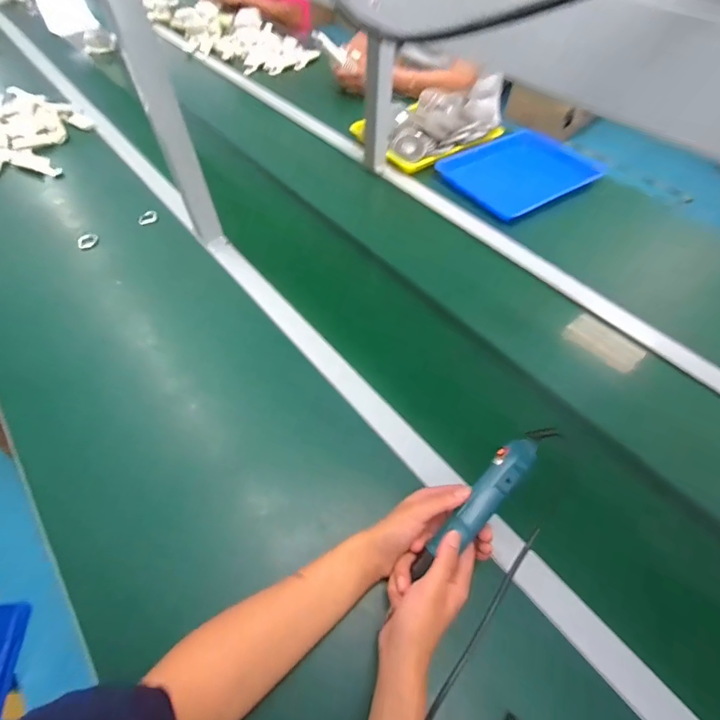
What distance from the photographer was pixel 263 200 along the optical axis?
0.899m

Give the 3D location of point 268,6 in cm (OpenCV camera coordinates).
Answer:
(-39.8, -153.2, 166.4)

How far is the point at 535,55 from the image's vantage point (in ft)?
0.612

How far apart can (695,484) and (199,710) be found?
4.335ft

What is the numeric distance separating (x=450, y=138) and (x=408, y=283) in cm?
47.1

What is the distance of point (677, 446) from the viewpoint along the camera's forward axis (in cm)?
112.9

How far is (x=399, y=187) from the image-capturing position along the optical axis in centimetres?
94.9

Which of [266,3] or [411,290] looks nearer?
[411,290]

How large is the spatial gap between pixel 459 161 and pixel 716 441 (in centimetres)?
96.0

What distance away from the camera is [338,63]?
1.089 meters

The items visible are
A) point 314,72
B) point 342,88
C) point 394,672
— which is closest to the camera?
point 394,672

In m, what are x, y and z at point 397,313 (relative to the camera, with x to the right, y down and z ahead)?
(0.069, -0.086, 0.706)

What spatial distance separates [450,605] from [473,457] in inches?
9.94

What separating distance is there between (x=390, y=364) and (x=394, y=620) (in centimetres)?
41.9

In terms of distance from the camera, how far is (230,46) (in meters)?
1.295

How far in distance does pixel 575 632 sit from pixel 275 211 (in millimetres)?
910

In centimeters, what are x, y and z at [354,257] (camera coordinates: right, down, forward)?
(-1.0, -20.1, 75.1)

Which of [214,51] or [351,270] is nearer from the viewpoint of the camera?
[351,270]

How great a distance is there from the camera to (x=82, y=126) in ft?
3.315

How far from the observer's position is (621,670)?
406 mm

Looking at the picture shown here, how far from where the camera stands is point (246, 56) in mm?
1276

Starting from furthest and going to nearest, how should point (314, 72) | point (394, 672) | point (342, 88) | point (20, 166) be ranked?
point (314, 72), point (342, 88), point (20, 166), point (394, 672)

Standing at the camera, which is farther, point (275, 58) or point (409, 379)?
point (275, 58)
